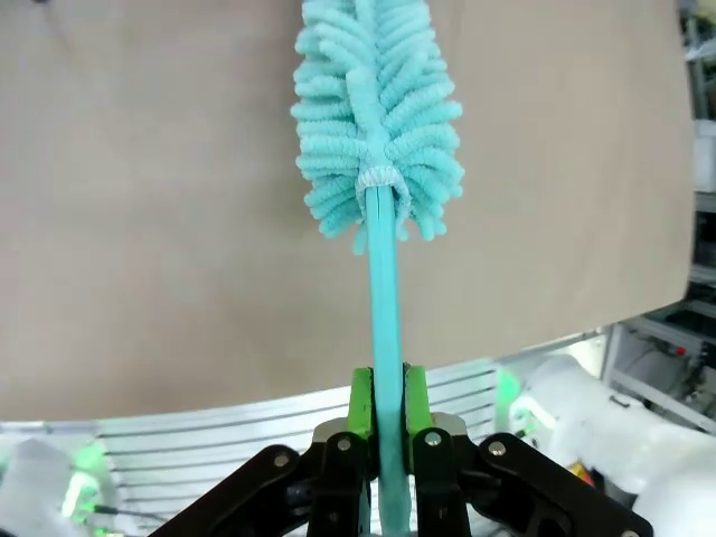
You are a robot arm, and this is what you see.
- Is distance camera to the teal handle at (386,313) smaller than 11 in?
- Yes.
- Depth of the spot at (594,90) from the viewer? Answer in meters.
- Roughly 0.376 m from the viewpoint.
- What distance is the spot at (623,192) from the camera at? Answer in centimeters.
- The spot at (623,192) sits about 41.7 cm away.
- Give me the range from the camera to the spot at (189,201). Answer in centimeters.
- About 29.6 cm from the camera.
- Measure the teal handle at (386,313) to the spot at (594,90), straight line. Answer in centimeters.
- Somewhere around 42.2 cm.
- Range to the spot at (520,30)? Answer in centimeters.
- 33.9 cm.
